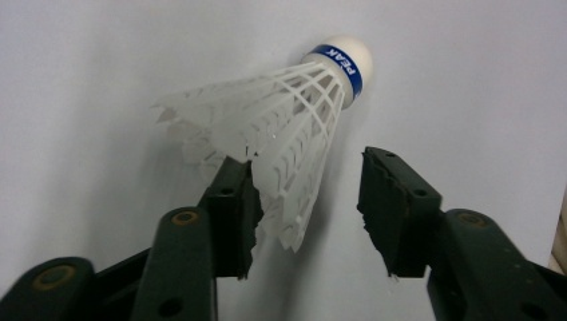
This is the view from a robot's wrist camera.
Would you say point (396, 304) or point (317, 135) is farther from the camera?
Point (396, 304) is further away.
